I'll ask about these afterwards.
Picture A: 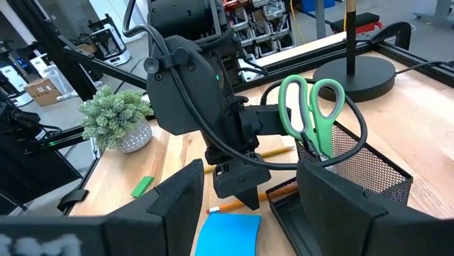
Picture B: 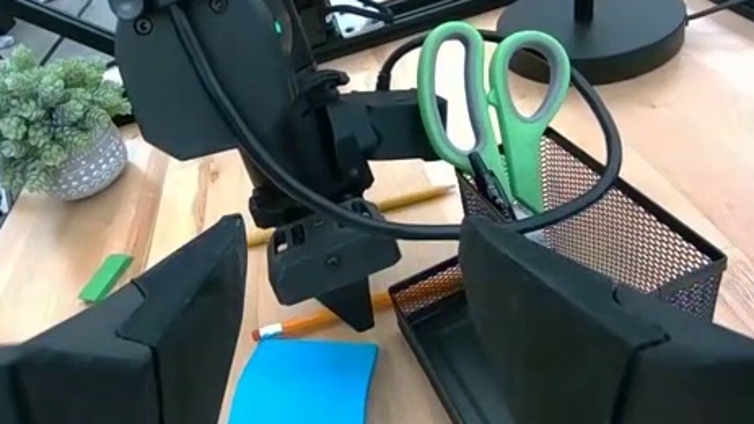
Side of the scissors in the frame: right.
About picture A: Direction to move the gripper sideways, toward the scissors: right.
